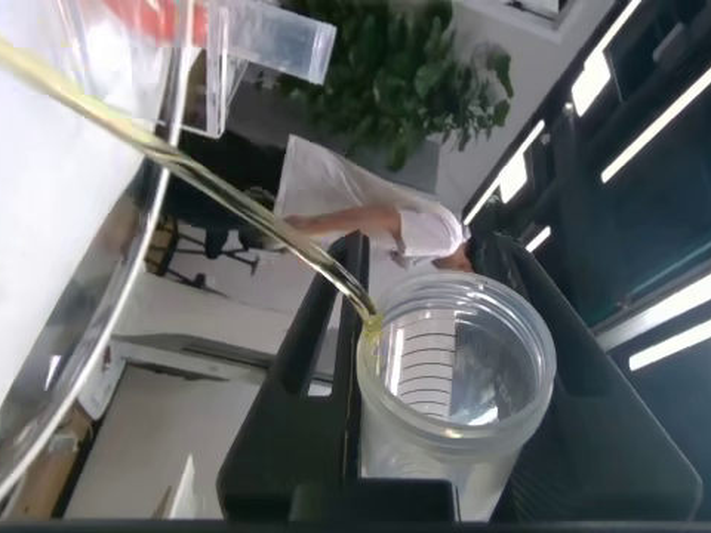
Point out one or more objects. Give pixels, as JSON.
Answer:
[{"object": "near-empty tube", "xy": [452, 387]}]

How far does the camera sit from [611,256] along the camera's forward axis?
3843 mm

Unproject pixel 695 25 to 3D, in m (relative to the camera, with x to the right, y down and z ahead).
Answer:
(2.515, -1.783, 3.370)

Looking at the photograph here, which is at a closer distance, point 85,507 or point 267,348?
point 267,348

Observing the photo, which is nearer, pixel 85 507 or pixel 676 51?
pixel 85 507

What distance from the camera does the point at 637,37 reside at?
12.909 ft

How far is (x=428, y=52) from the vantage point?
2662 millimetres

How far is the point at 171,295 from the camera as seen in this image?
1912 mm

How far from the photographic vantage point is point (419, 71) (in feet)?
8.842

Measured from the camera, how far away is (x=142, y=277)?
1.936 metres

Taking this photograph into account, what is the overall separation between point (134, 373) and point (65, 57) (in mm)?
3119

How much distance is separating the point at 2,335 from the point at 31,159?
92 millimetres

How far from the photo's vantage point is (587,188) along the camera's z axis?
4244 mm

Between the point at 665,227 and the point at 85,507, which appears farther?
the point at 665,227

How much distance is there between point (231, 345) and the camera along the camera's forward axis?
6.057 ft

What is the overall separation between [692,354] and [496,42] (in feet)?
7.839

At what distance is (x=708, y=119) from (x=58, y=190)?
4096 millimetres

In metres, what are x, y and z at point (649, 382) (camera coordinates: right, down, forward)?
(2.123, 0.839, 3.300)
